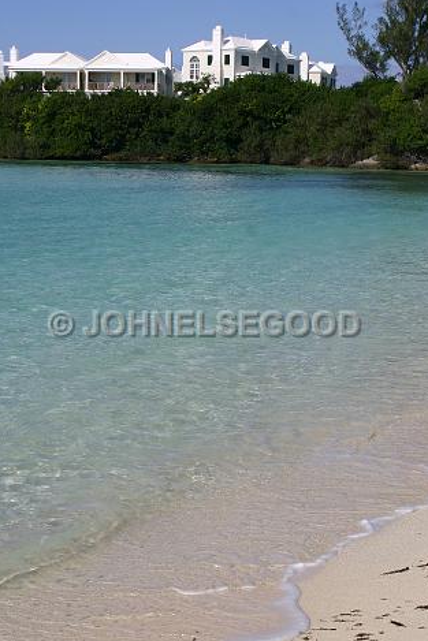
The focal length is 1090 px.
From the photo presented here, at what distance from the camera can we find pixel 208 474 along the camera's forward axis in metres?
6.22

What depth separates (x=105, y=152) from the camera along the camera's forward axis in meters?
75.1

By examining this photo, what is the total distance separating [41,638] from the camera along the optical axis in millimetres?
3974

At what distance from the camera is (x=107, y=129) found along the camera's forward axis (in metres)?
73.3

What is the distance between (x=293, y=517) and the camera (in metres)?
5.37

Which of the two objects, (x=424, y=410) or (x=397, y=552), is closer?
(x=397, y=552)

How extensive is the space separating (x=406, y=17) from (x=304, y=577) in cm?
6771

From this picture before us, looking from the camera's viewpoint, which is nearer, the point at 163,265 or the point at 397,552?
the point at 397,552

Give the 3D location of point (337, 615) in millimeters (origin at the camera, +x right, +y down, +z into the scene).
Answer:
(459, 1102, 4046)

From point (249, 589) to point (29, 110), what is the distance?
7456 centimetres

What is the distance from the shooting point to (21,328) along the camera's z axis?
11.1 metres

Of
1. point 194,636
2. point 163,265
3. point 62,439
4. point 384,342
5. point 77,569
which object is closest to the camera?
point 194,636

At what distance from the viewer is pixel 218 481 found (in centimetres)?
607

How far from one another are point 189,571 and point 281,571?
39 centimetres

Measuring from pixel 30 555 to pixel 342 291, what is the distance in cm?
1005

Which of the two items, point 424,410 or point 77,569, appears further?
point 424,410

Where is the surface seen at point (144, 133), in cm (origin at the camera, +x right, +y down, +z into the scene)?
(-471, -1265, 7338)

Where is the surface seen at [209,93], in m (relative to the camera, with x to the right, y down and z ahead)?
(-0.28, -15.59, 74.69)

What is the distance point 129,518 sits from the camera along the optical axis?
544cm

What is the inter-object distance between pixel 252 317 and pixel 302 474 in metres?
6.05

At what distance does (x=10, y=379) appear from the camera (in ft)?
28.1

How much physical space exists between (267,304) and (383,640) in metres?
9.65

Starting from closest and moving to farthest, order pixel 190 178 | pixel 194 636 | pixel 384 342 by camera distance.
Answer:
pixel 194 636
pixel 384 342
pixel 190 178
